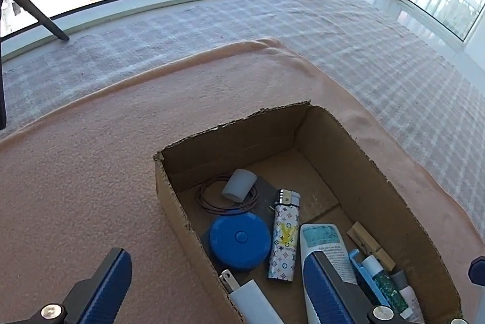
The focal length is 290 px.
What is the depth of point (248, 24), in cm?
50.7
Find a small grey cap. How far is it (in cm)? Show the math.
Position in the image: (239, 184)
Opposite edges: (230, 200), (248, 170)
Size in pixels = √((248 − 230)² + (200 − 170)²) = 35 px
Actual size ≈ 3.3 cm
Distance from the camera = focal length × actual size ÷ size in pixels = 290 × 3.3 ÷ 35 = 27.3 cm
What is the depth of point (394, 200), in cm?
23.3
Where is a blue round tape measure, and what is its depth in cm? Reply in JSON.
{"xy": [239, 238], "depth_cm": 23.4}
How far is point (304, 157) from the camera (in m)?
0.316
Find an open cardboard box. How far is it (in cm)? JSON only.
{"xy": [169, 192], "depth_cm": 20.1}
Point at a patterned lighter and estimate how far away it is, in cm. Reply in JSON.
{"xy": [283, 236], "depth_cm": 24.5}
